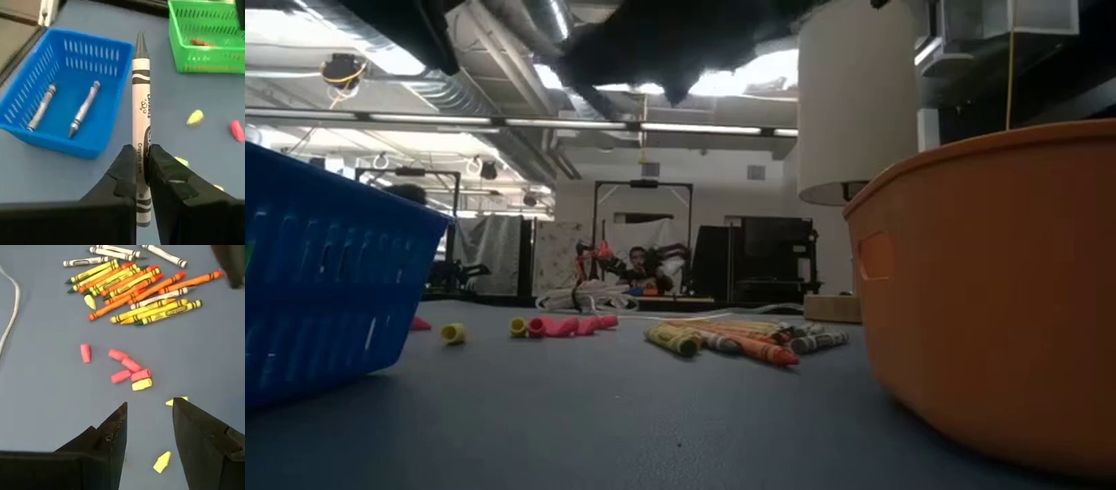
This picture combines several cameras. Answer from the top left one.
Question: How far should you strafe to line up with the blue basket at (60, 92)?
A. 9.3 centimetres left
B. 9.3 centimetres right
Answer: A

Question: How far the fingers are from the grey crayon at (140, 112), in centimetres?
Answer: 2.4 centimetres

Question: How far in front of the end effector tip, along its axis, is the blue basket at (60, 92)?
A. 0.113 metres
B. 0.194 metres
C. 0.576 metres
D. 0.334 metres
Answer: B

